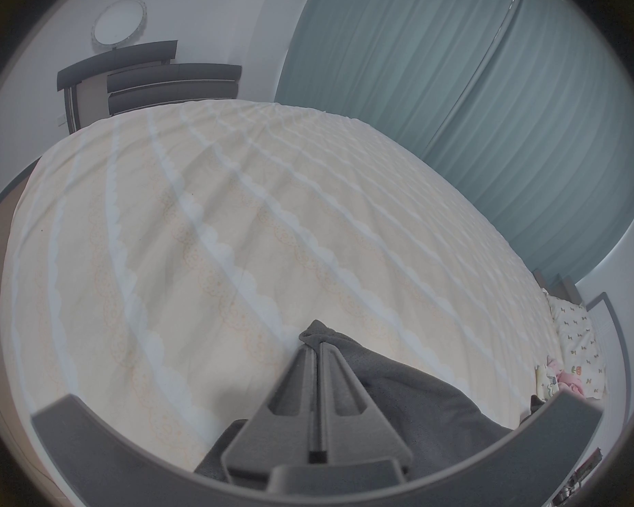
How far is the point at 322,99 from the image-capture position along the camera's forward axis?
4.372ft

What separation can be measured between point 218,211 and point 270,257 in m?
0.072

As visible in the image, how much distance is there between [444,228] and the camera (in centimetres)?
33.5

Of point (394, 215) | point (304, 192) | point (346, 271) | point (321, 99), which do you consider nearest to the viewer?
point (346, 271)

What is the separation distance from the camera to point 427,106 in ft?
2.902

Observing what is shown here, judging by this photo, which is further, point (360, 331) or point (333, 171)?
point (333, 171)

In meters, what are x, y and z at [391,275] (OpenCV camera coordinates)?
(0.081, 0.024, 0.185)

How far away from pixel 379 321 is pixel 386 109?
1.550 metres

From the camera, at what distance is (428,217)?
1.074ft

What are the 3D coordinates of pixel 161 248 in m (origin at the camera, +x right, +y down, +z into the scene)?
(-0.124, -0.005, 0.114)

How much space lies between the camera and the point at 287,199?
0.661 ft

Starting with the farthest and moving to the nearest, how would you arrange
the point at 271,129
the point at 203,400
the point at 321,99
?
the point at 321,99 → the point at 271,129 → the point at 203,400

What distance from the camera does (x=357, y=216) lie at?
229 millimetres

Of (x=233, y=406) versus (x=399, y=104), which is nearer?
(x=233, y=406)

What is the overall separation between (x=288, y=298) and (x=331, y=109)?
5.906ft

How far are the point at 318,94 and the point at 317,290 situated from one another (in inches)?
75.75

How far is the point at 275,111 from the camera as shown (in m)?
0.442

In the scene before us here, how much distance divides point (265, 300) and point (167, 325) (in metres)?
0.070

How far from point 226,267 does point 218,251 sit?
1.7 cm

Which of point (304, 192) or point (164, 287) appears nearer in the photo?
point (164, 287)

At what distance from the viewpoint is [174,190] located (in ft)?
0.495

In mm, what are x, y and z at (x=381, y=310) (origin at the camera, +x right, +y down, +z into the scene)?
(58, 52, 153)

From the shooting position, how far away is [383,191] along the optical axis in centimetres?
31.8
